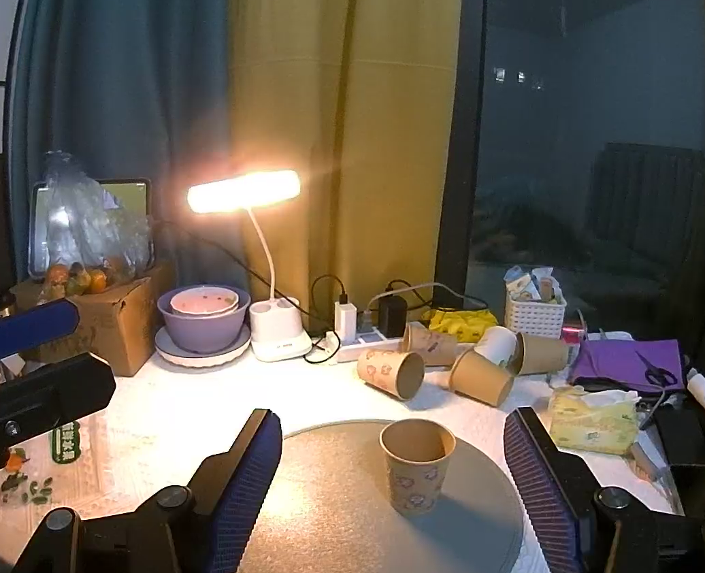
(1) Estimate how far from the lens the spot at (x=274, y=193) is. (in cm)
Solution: 56.6
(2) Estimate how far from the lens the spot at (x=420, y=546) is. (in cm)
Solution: 33.3
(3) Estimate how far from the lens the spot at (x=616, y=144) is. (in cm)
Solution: 81.9
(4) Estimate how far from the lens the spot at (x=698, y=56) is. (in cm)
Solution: 73.6
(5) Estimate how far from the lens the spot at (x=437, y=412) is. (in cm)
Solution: 55.2
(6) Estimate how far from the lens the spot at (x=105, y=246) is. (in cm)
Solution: 61.7
